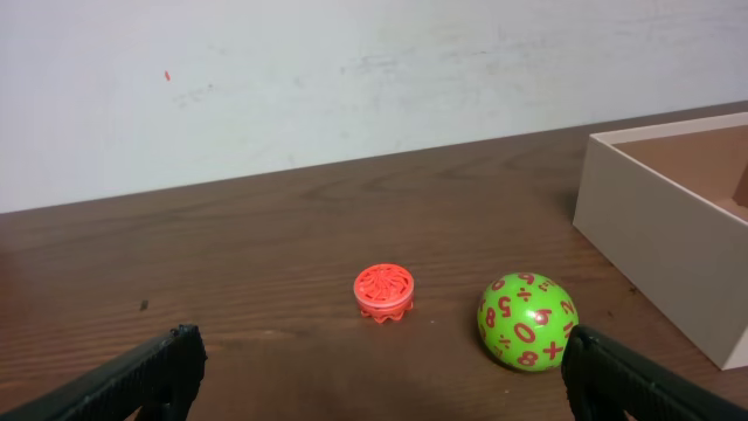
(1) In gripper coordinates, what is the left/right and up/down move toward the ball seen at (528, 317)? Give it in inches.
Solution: Right: 3.7 inches, down: 3.6 inches.
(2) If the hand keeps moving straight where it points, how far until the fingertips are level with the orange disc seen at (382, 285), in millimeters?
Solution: Roughly 190 millimeters.
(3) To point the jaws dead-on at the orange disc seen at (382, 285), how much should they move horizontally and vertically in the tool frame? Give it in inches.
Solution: Right: 0.2 inches, down: 5.0 inches.
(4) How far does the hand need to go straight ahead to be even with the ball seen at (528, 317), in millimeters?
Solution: Roughly 111 millimeters.
